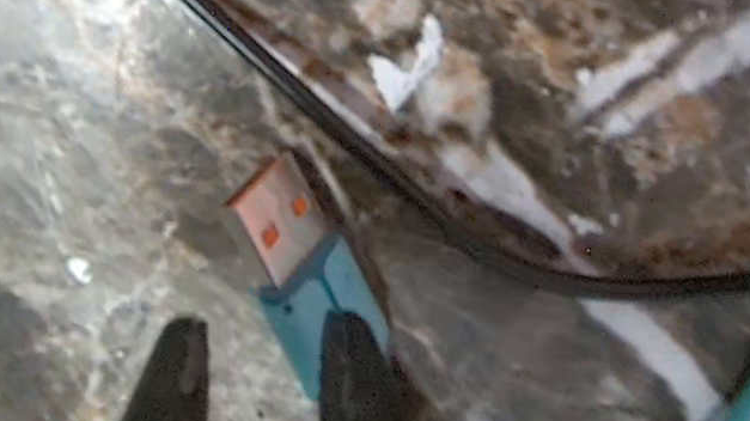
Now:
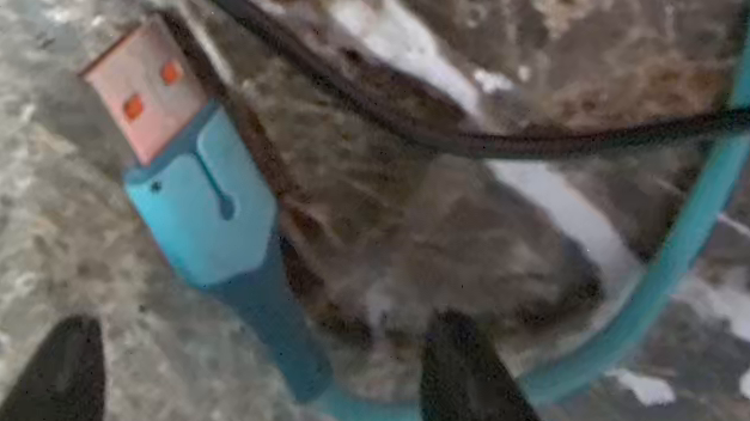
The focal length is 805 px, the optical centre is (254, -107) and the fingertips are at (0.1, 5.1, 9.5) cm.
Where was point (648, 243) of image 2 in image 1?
[732, 384]
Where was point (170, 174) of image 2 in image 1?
[300, 296]
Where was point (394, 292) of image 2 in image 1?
[491, 415]
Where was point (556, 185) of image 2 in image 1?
[644, 325]
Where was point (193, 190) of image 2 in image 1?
[316, 311]
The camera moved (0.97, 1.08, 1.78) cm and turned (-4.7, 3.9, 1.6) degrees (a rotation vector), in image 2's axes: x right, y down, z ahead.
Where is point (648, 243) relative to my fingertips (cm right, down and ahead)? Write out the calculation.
Match in image 1: (732, 384)
Lens distortion: small, but non-square pixels can throw off triangulation
Depth ≈ 10.7 cm
Right of the camera ≈ 5.3 cm
Down from the camera ≈ 4.3 cm
From the fingertips = (right, down, depth) - fingertips = (5.3, 4.3, 10.7) - (0.1, 5.1, 9.5) = (5.2, -0.8, 1.2) cm
Between the fingers? no
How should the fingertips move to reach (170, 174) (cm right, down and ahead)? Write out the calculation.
Match in image 1: (300, 296)
Lens distortion: small
With the camera's turn undone = (300, 296) rotated by (4.7, -3.9, -1.6) degrees = (254, 215)
Parallax in x = 254 - 170 = 84 px
Pixels from centre = 254 - 254 = 0 px
Depth = (focal length * move right - pixels from centre * move ahead) / parallax = (805 * 0.97 - 0 * 1.78) / 84 = (780.85 - 0) / 84 = 780.85 / 84 = 9.3 cm
Right of the camera ≈ -1.0 cm
Down from the camera ≈ 3.0 cm
From the fingertips = (right, down, depth) - fingertips = (-1.0, 3.0, 9.3) - (0.1, 5.1, 9.5) = (-1.1, -2.1, -0.2) cm
Between the fingers? no
